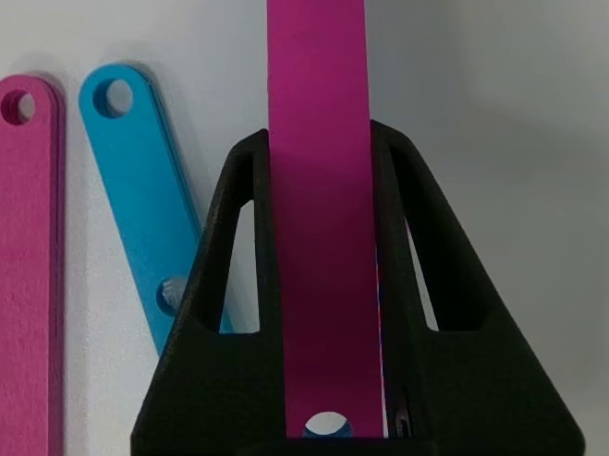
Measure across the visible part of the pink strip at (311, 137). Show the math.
True span ≈ 2.1 cm
Edges: (268, 140), (371, 135)
Apparent span = √((371 - 268)² + (140 - 135)²) = 103 px
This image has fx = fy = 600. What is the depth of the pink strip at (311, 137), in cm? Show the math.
Distance = focal length × true span / apparent span = 600 × 2.1 / 103 = 12.2 cm
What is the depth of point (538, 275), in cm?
14.2
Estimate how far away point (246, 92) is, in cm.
15.1
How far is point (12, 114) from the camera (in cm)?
15.3
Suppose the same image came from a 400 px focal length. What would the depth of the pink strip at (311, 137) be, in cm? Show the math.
Distance = focal length × true span / apparent span = 400 × 2.1 / 103 = 8.2 cm
